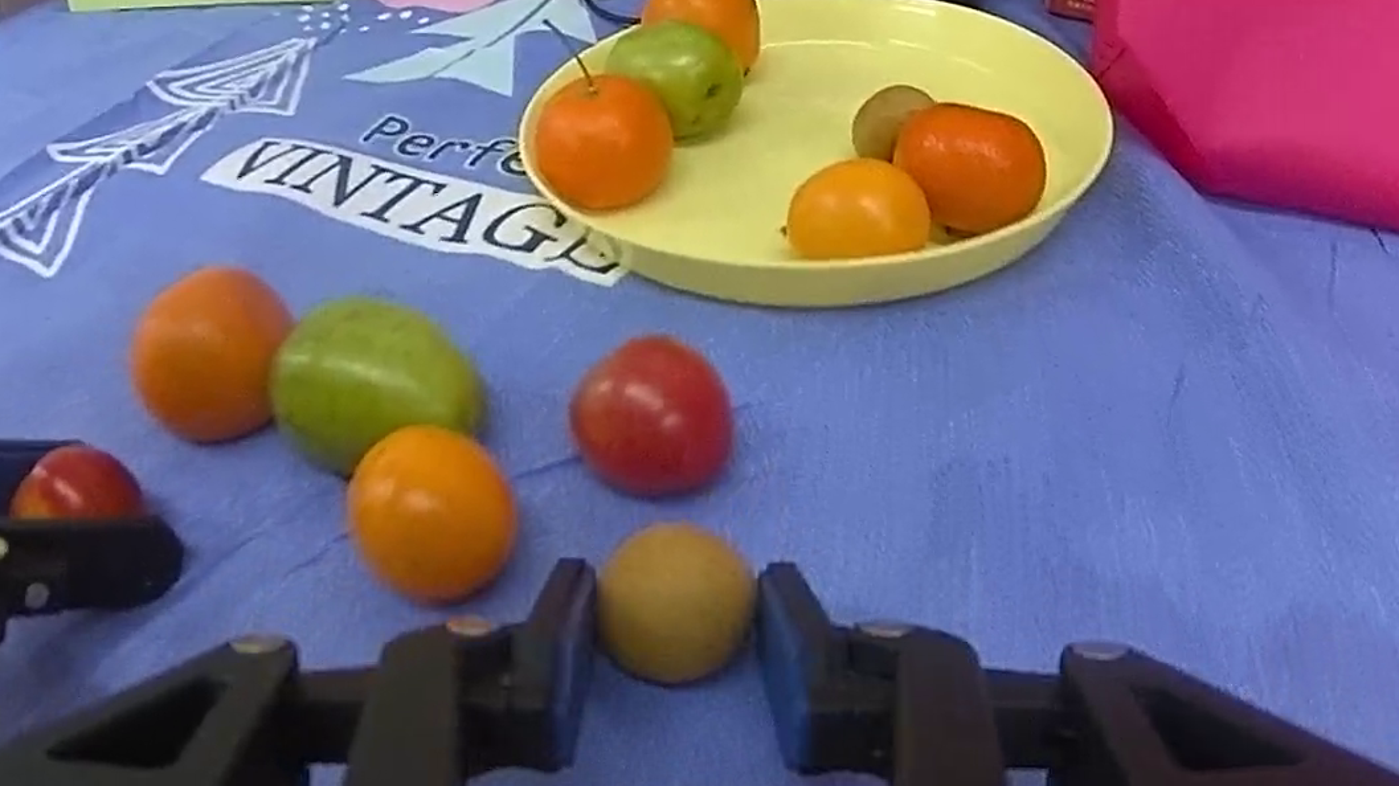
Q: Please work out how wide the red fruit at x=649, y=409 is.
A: 3.3 cm.
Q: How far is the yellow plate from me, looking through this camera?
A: 24.1 cm.
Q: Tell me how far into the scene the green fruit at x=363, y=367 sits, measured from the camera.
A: 19.4 cm.
